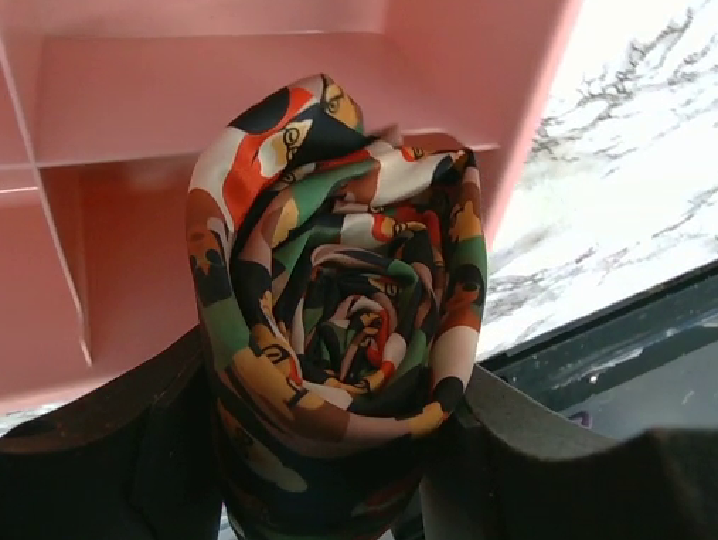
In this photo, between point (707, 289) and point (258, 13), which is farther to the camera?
point (707, 289)

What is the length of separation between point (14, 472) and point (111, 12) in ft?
0.519

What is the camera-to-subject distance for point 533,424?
2.95 inches

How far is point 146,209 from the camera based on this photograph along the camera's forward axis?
0.200 metres

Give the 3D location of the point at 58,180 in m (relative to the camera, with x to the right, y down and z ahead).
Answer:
(-0.082, -0.024, 0.149)

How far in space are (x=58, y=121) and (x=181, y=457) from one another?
0.093m

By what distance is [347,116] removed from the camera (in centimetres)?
10.4

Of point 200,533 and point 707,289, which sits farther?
point 707,289

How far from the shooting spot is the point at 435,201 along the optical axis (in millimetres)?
116

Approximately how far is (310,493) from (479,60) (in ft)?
0.387

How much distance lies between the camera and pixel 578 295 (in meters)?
0.394

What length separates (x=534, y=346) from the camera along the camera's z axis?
1.397ft

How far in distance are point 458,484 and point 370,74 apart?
137mm

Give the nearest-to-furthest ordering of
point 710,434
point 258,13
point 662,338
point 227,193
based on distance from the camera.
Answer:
point 710,434 < point 227,193 < point 258,13 < point 662,338

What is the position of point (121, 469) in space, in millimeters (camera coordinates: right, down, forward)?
(-28, 24, 66)

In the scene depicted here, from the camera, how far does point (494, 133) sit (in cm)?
15.1

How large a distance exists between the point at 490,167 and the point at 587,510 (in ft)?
0.405

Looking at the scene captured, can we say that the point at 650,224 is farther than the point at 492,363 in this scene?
No

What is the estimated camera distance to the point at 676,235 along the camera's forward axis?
383mm

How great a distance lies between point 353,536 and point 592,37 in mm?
226

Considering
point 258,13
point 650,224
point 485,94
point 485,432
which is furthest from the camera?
point 650,224

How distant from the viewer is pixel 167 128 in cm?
14.0

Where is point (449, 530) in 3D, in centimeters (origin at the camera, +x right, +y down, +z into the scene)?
(1.4, 4.1, 8.7)
